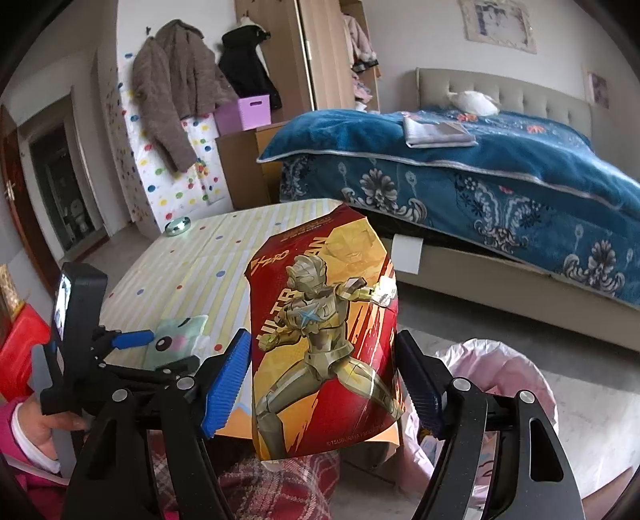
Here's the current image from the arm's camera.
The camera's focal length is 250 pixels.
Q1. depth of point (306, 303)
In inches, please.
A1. 4

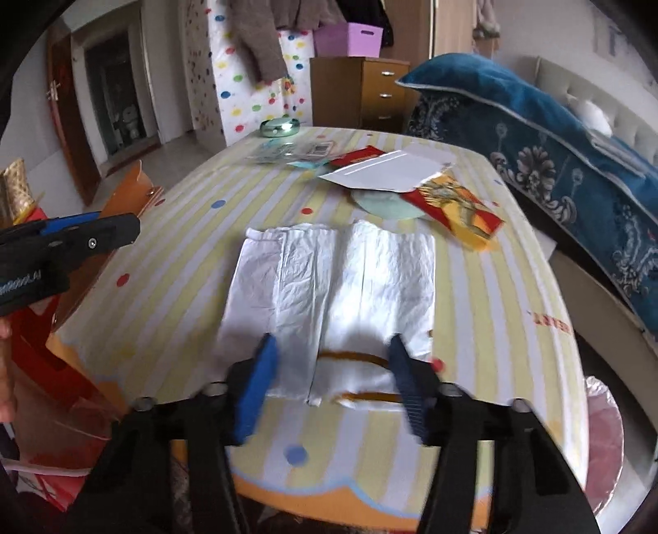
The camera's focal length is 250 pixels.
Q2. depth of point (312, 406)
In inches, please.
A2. 4

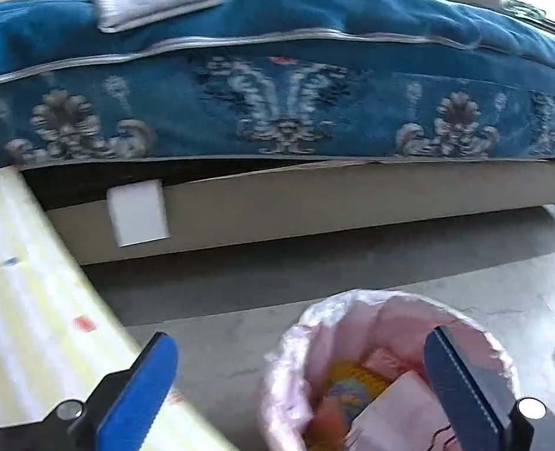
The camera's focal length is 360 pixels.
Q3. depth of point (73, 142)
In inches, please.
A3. 17

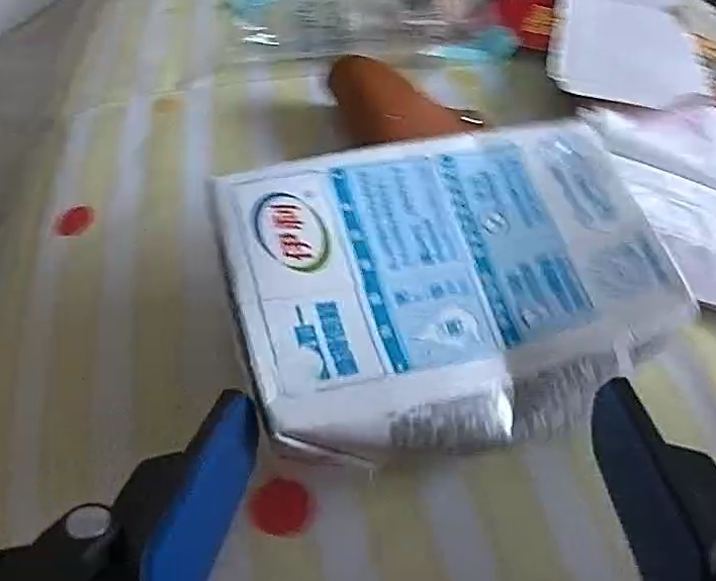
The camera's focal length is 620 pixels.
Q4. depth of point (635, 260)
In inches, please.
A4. 6

